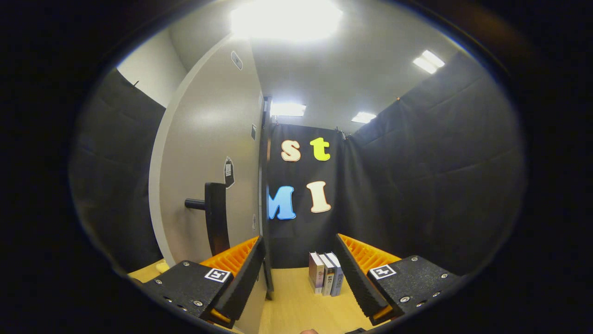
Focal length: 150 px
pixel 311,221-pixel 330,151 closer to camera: pixel 311,221
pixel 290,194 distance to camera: 111.6 cm
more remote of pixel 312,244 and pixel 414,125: pixel 312,244
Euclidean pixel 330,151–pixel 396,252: 109.8 cm
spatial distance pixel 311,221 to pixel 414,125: 101.3 cm
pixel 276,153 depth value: 123.5 cm
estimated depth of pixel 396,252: 57.2 cm
